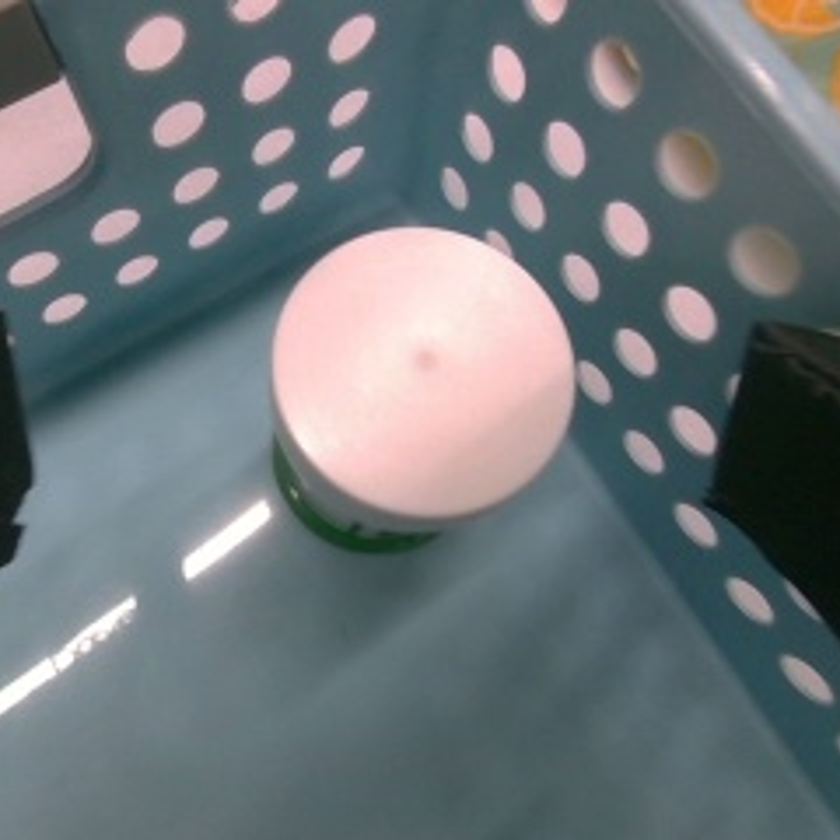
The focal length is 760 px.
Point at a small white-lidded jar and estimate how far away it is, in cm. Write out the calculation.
Location: (414, 372)
Edge pixels: (271, 379), (572, 379)
Apparent size = 572 − 271 = 301 px
Physical size ≈ 4.0 cm
Depth = focal length × physical size ÷ apparent size = 760 × 4.0 ÷ 301 = 10.1 cm
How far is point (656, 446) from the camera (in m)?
0.129
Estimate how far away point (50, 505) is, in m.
0.148
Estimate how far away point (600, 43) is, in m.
0.096
